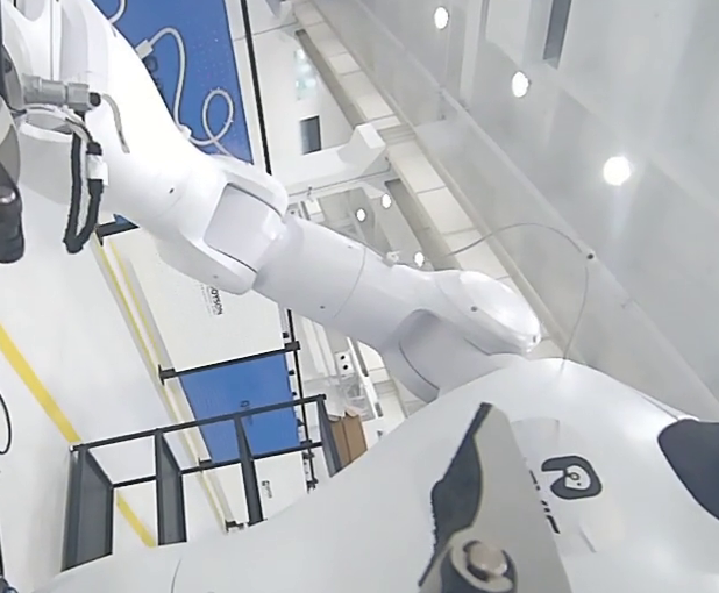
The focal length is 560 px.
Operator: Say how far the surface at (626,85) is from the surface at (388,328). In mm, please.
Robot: Roughly 4429 millimeters.
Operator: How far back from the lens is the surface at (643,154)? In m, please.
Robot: Roughly 4.439 meters.
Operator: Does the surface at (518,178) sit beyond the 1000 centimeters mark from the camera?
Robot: Nope.
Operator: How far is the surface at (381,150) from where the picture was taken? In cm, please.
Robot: Roughly 612.3 centimeters.
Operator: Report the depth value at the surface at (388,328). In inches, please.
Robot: Roughly 22.6 inches.
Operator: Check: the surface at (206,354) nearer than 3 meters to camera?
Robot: Nope.
